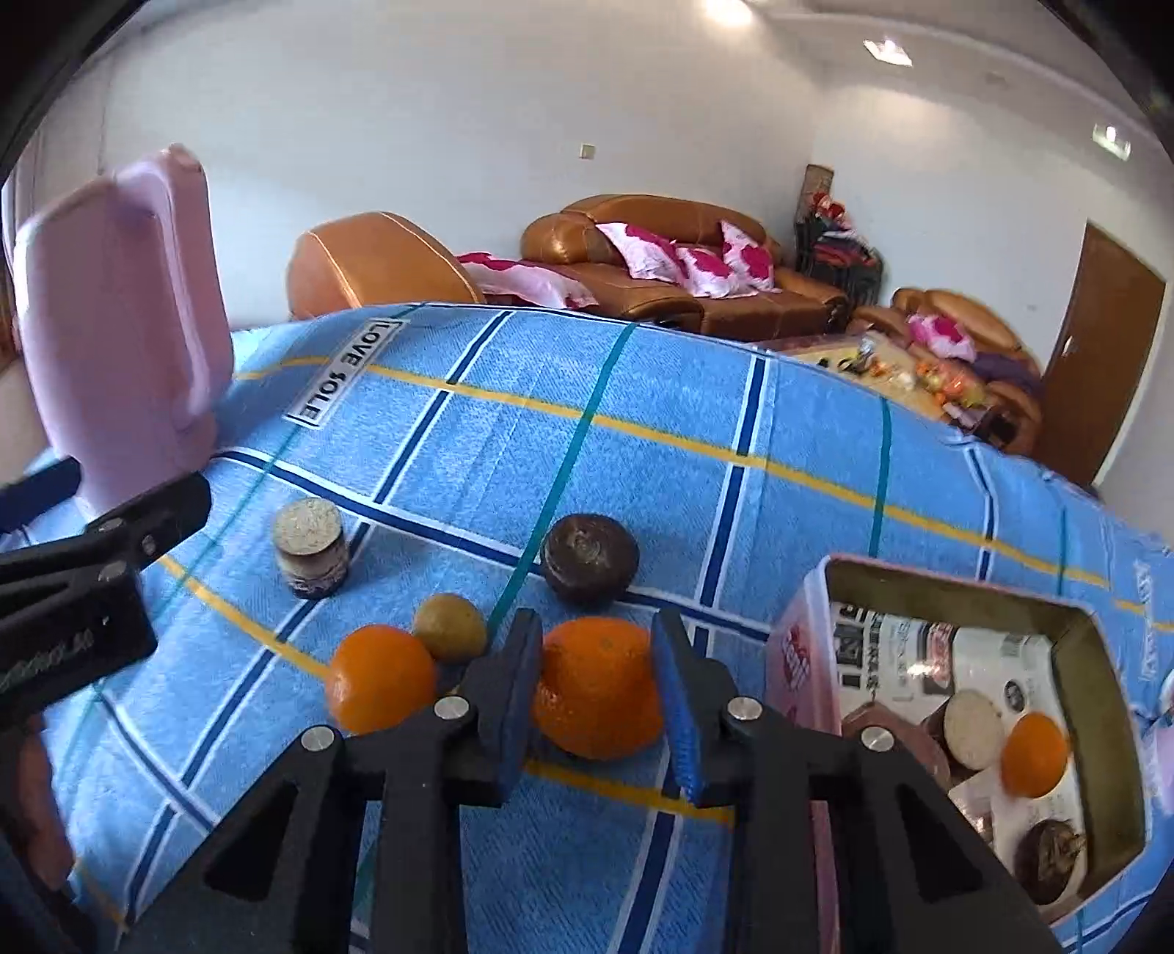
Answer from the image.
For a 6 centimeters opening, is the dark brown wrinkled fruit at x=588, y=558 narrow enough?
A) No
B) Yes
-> B
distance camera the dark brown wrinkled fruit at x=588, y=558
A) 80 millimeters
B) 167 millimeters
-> B
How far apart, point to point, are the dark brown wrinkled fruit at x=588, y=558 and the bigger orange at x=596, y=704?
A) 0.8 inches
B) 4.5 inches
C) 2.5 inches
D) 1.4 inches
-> C
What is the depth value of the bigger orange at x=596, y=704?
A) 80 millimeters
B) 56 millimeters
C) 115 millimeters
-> C
